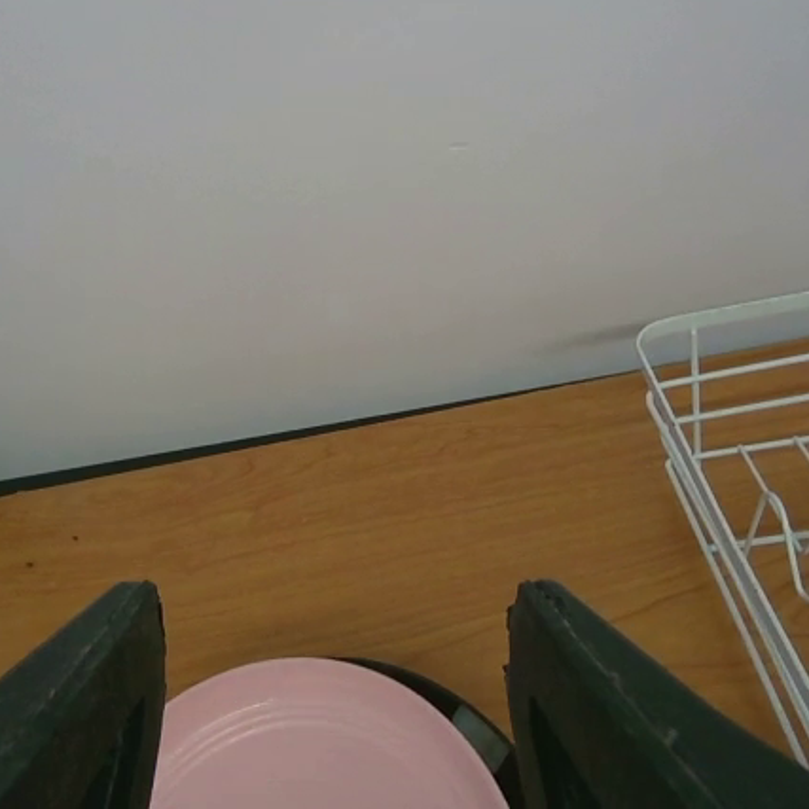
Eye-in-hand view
the pink plate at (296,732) range from camera:
0.34 m.
planar gripper move to the pink plate:
0.01 m left / 0.22 m down.
range to the rack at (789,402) from gripper tips:
0.42 m.
